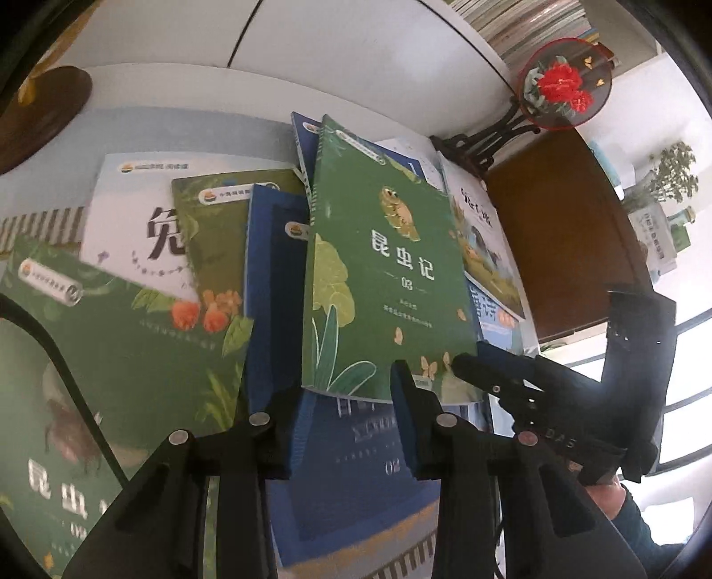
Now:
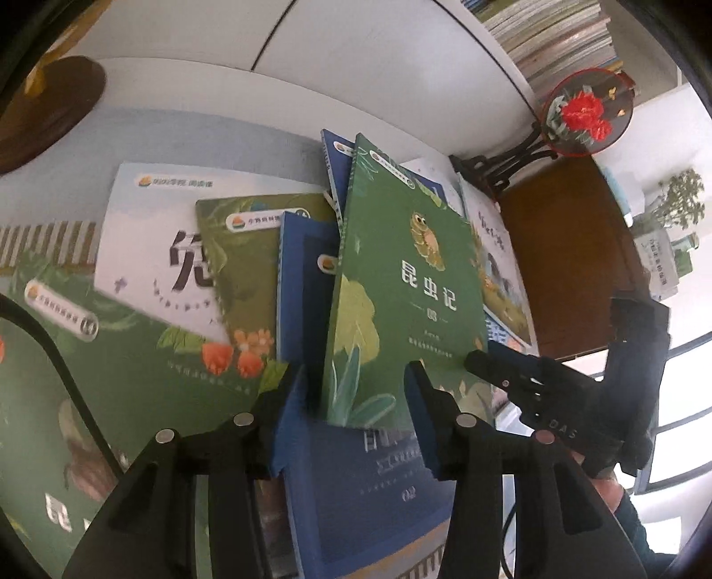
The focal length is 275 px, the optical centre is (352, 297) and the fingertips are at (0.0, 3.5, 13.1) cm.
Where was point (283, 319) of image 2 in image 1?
[249, 280]
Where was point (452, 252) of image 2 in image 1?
[428, 224]
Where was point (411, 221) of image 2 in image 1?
[381, 194]
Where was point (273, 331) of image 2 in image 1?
[241, 292]
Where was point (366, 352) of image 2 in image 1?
[343, 316]
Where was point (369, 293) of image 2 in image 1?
[343, 260]
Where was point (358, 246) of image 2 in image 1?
[329, 215]
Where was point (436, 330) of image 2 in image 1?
[413, 299]
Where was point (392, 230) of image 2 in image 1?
[362, 202]
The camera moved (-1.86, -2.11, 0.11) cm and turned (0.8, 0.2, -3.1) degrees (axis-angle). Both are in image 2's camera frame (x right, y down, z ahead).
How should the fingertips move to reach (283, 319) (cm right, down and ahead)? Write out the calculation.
In image 1: (249, 280)
Lens distortion: small
Corrected for the turn = (249, 280) rotated by (-0.8, -0.2, 3.1) degrees = (249, 278)
Shift in y = 278 - 319 = -41 px
Pixels from centre = 278 - 297 = -19 px
Depth = (focal length × move down - pixels from centre × move ahead) / shift = (275 × (-2.11) - (-19) × 0.11) / (-41) = (-580.25 - (-2.09)) / (-41) = -578.16 / (-41) = 14.1 cm
Right of the camera ≈ -3.7 cm
Down from the camera ≈ 1.2 cm
From the fingertips = (right, down, depth) - fingertips = (-3.7, 1.2, 14.1) - (0.0, 3.5, 13.1) = (-3.7, -2.3, 1.0) cm
Is that point where the fingertips would close? no
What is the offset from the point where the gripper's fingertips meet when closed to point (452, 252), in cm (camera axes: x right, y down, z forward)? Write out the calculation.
In image 1: (428, 224)
Lens distortion: small
Corrected for the turn = (428, 224) rotated by (-0.8, -0.2, 3.1) degrees = (430, 232)
Shift in x = 430 - 452 = -22 px
Pixels from centre = 430 - 352 = 78 px
Depth = (focal length × move right - pixels from centre × move ahead) / shift = (275 × (-1.86) - 78 × 0.11) / (-22) = (-511.5 - 8.58) / (-22) = -520.08 / (-22) = 23.6 cm
Right of the camera ≈ 9.1 cm
Down from the camera ≈ -4.1 cm
From the fingertips = (right, down, depth) - fingertips = (9.1, -4.1, 23.6) - (0.0, 3.5, 13.1) = (9.1, -7.6, 10.5) cm
Is that point where the fingertips would close? no
